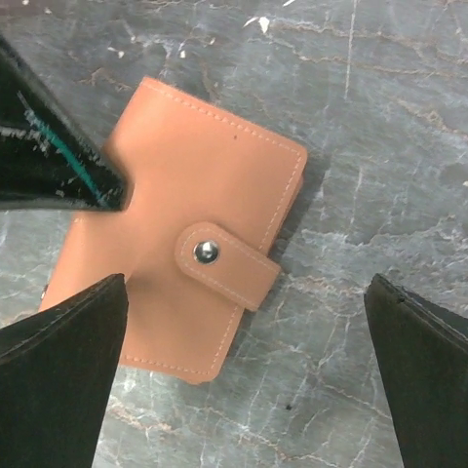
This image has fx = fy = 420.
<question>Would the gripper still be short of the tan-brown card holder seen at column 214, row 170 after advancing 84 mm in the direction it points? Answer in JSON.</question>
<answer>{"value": false}</answer>
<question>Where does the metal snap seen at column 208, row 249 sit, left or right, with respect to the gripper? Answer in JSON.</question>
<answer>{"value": "left"}</answer>
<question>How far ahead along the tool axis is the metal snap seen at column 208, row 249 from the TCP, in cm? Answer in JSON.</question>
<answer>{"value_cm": 1.4}</answer>
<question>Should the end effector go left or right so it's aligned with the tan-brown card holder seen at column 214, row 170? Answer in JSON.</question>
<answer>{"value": "left"}</answer>
